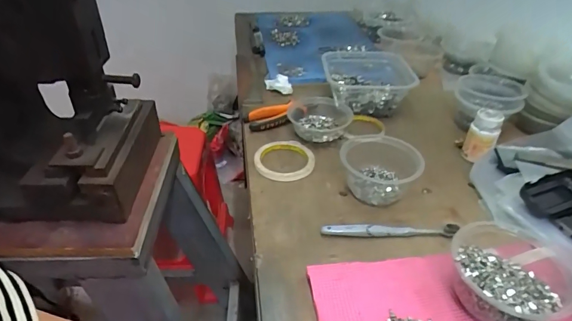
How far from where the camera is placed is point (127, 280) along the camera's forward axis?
1.941 ft

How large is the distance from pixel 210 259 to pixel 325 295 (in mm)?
640

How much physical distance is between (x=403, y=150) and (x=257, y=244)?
0.846ft

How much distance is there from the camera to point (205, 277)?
3.537 ft

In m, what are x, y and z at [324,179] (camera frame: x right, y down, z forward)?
(0.058, 0.029, 0.569)

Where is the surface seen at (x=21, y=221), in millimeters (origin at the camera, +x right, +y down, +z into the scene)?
(-374, 87, 532)

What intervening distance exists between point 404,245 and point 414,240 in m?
0.017

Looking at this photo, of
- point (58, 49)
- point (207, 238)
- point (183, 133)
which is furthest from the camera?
point (183, 133)

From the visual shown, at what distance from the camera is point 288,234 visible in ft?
1.608

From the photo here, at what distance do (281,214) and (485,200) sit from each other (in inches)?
11.76

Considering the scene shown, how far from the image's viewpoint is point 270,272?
17.74 inches

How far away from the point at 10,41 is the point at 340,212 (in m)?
0.457

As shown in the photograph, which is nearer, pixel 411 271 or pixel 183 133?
pixel 411 271

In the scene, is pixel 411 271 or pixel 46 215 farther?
pixel 46 215

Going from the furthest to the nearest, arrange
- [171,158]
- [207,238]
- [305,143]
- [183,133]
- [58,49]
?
[183,133] → [207,238] → [171,158] → [305,143] → [58,49]

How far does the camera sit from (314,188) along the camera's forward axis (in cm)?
55.5

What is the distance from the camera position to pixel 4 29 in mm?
426

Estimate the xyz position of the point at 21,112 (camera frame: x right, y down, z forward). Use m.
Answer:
(-0.344, -0.062, 0.488)

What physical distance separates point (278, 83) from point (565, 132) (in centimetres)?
51.0

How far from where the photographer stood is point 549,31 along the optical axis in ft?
2.784

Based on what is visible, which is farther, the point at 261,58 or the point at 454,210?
the point at 261,58

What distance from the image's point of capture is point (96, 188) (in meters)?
0.501

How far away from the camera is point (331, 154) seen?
25.05 inches
